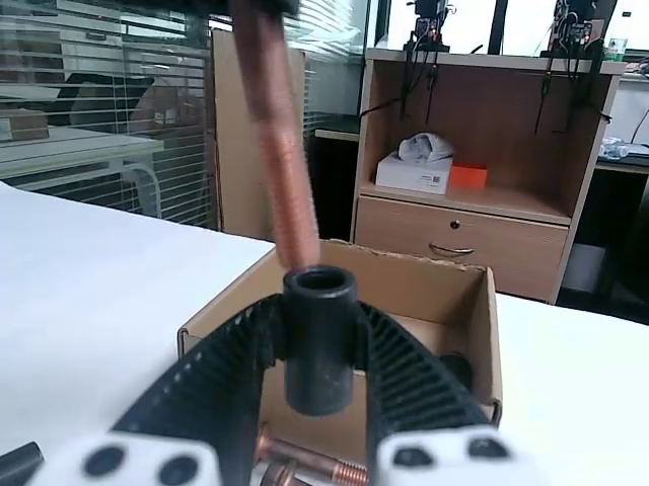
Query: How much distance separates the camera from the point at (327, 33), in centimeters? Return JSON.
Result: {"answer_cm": 137.7}
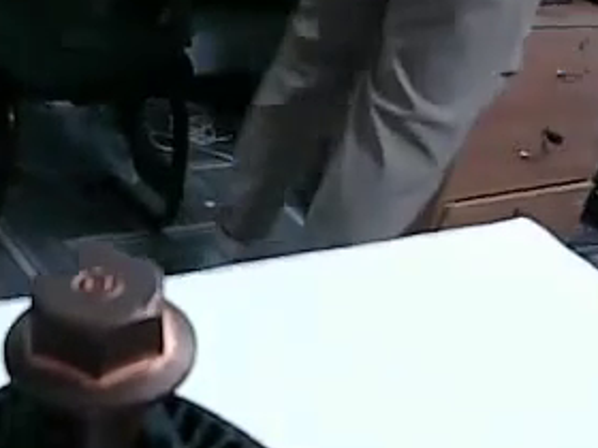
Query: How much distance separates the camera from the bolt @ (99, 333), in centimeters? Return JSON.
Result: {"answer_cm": 10.5}
